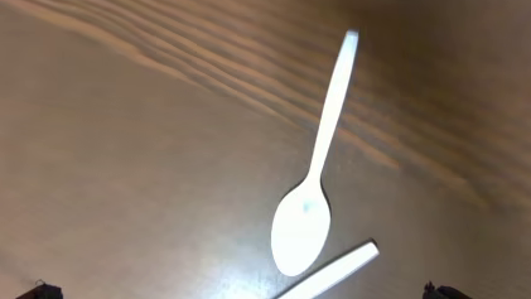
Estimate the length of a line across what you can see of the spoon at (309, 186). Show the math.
Real span: about 17.2 cm
Opposite edges: (288, 275), (349, 30)
Span in the image = sqrt((349 - 288)^2 + (275 - 30)^2) = 252 px
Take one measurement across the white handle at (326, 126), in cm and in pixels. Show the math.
Real span: about 10.5 cm
Opposite edges: (311, 181), (354, 32)
Span in the image = sqrt((354 - 311)^2 + (181 - 32)^2) = 155 px
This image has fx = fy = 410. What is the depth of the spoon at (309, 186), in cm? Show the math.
Distance = focal length * real span / span in the image = 410 * 17.2 / 252 = 28.0 cm
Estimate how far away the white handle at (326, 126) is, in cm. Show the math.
Distance = focal length * real span / span in the image = 410 * 10.5 / 155 = 27.8 cm
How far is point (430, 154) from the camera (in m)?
0.27
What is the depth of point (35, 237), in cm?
31.6
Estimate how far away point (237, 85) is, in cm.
28.9
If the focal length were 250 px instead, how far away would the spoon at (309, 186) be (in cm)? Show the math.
Distance = focal length * real span / span in the image = 250 * 17.2 / 252 = 17.1 cm
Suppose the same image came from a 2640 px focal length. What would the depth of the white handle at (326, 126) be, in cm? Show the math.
Distance = focal length * real span / span in the image = 2640 * 10.5 / 155 = 178.8 cm
